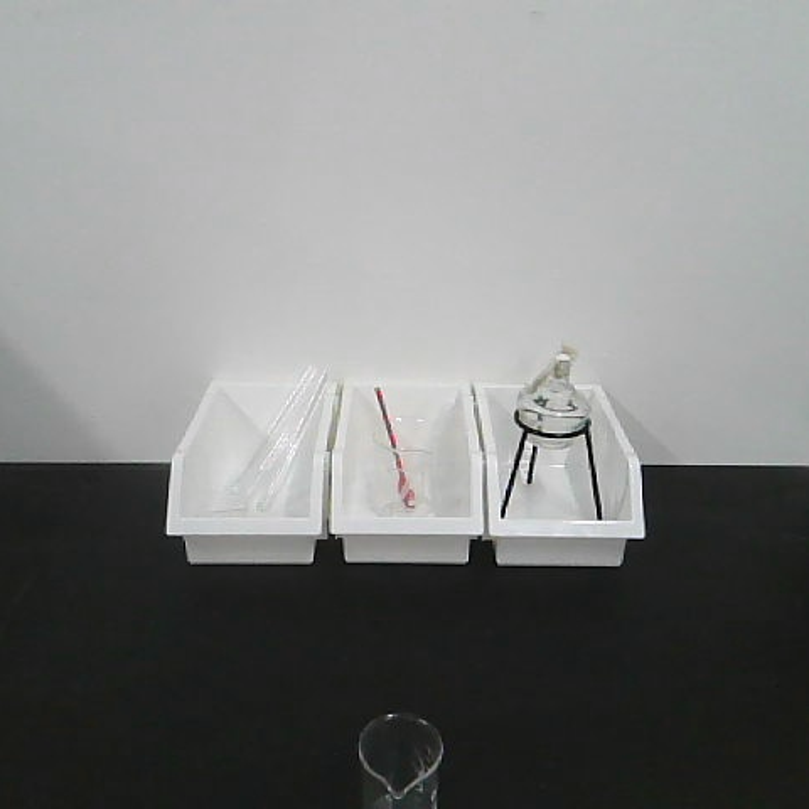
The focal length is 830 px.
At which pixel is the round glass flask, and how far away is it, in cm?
(551, 408), 90.6 cm
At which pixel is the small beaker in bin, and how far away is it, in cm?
(388, 498), 96.6 cm
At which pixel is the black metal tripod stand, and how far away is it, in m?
(531, 457), 1.022 m
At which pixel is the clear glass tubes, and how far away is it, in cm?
(285, 444), 100.4 cm
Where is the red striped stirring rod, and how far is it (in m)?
(408, 494), 0.962 m
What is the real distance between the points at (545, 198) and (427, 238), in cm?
13.8
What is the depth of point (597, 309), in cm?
97.1
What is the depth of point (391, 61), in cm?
86.6
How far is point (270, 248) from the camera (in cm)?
94.4
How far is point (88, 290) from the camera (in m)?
0.97
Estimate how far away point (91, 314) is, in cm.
98.2
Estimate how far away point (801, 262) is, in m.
0.95
